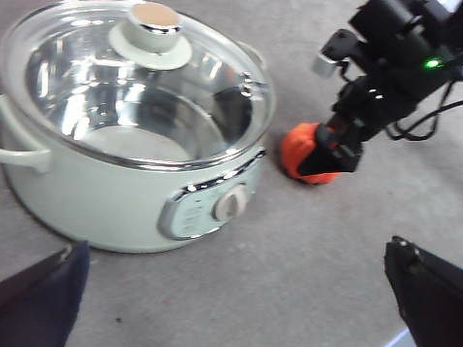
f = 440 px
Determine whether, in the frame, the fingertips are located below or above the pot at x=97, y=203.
below
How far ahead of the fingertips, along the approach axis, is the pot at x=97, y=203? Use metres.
0.212 metres
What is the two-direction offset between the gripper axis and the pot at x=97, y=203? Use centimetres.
11.6 centimetres to the left, 8.5 centimetres down
